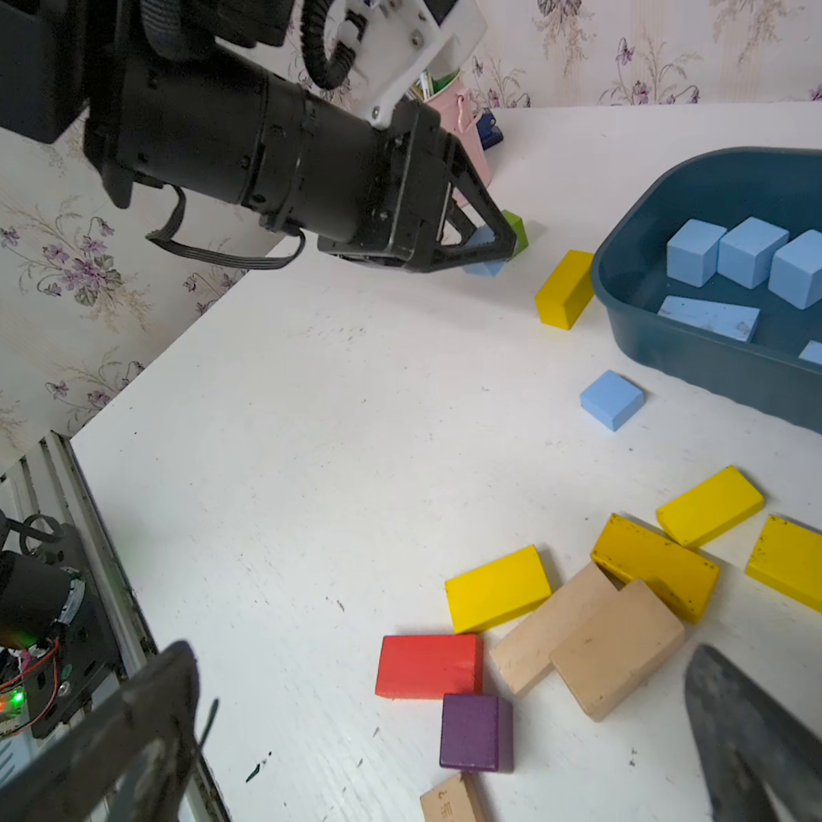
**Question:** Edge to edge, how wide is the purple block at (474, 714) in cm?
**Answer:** About 3.5cm.

